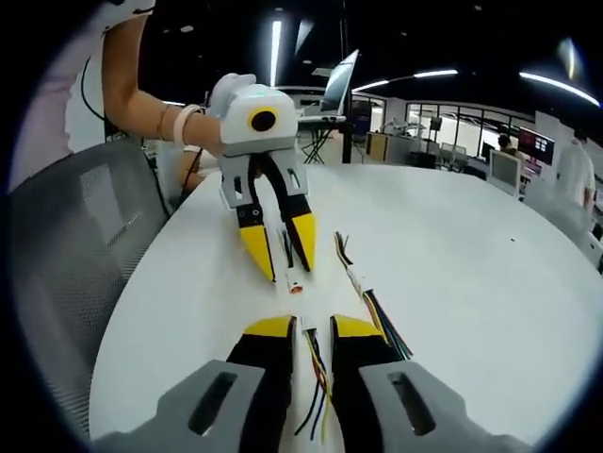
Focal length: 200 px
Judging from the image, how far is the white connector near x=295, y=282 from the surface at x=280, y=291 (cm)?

1.5 cm

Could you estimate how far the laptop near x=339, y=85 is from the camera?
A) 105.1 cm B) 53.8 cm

B)

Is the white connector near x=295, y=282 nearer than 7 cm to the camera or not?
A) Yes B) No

B)

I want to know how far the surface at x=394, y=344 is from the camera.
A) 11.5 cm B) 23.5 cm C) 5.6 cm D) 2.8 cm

A)

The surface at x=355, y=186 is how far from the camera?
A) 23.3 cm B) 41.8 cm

B)

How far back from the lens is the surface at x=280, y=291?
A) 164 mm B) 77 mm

A)

